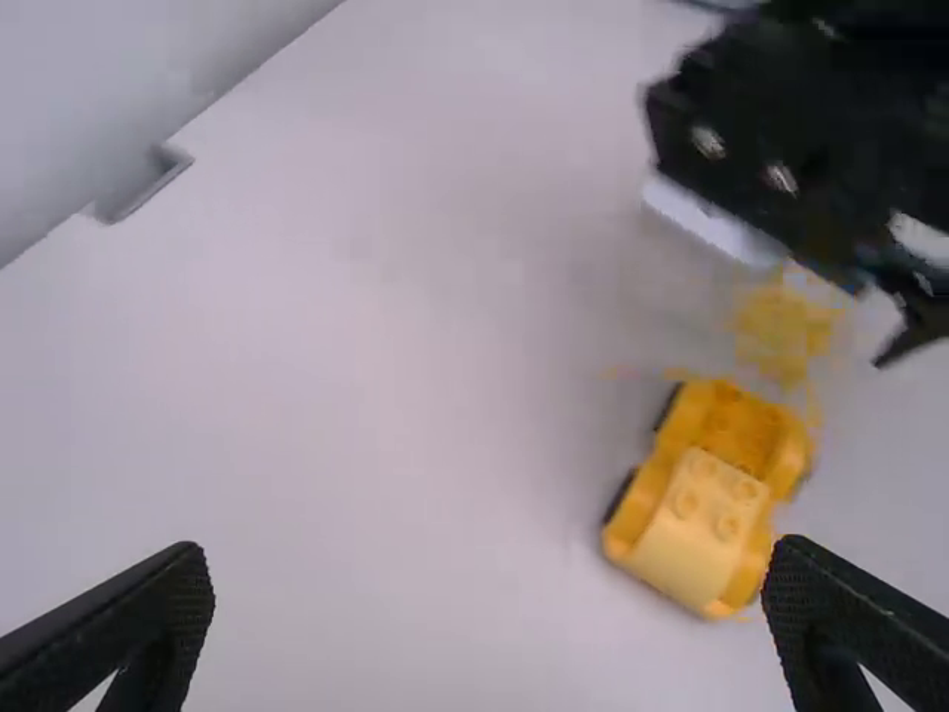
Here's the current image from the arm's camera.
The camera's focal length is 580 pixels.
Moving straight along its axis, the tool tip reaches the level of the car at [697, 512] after 9.2 centimeters.
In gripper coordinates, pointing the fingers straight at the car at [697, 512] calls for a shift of 7.5 centimeters to the right and 6.7 centimeters down.
